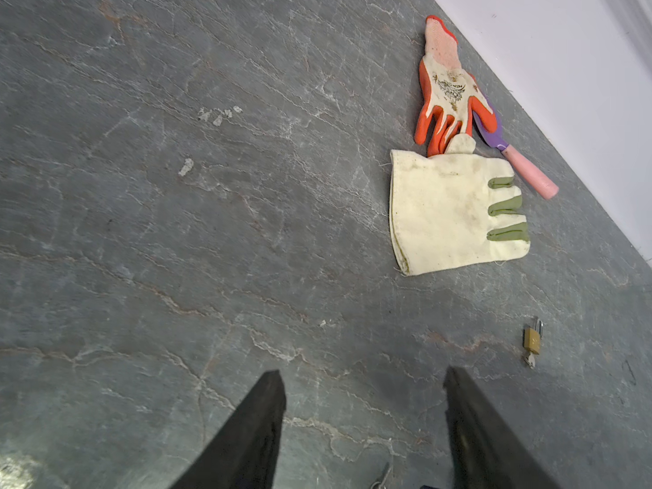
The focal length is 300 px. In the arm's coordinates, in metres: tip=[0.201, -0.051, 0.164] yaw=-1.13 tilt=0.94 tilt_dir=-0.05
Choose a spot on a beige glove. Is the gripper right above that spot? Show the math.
Beige glove: pixel (455, 222)
Where the gripper would land: (239, 355)
Gap right in the picture ≈ 0.237 m
Gap up in the picture ≈ 0.130 m
Picture right, in the arm's axes = (cos(yaw), sin(yaw)) = (cos(-1.13), sin(-1.13)) = (0.427, -0.904)
Picture up, in the arm's axes = (-sin(yaw), cos(yaw)) = (0.904, 0.427)
Move = gap right * picture right + gap up * picture up = 0.237 * (0.427, -0.904) + 0.130 * (0.904, 0.427) = (0.219, -0.159) m
Target = tip + move = (0.201, -0.051) + (0.219, -0.159) = (0.420, -0.210) m
Length of the move = sqrt(0.219^2 + (-0.159)^2) = 0.271 m
Lined up (within 0.02 m)? 0.271 >= 0.02, so no
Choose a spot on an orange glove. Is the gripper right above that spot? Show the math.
Orange glove: pixel (449, 86)
Where the gripper would land: (239, 355)
Gap right in the picture ≈ 0.242 m
Gap up in the picture ≈ 0.315 m
Picture right, in the arm's axes = (cos(yaw), sin(yaw)) = (cos(-1.13), sin(-1.13)) = (0.427, -0.904)
Picture up, in the arm's axes = (-sin(yaw), cos(yaw)) = (0.904, 0.427)
Move = gap right * picture right + gap up * picture up = 0.242 * (0.427, -0.904) + 0.315 * (0.904, 0.427) = (0.388, -0.084) m
Target = tip + move = (0.201, -0.051) + (0.388, -0.084) = (0.589, -0.135) m
Length of the move = sqrt(0.388^2 + (-0.084)^2) = 0.397 m
Lined up (within 0.02 m)? 0.397 >= 0.02, so no
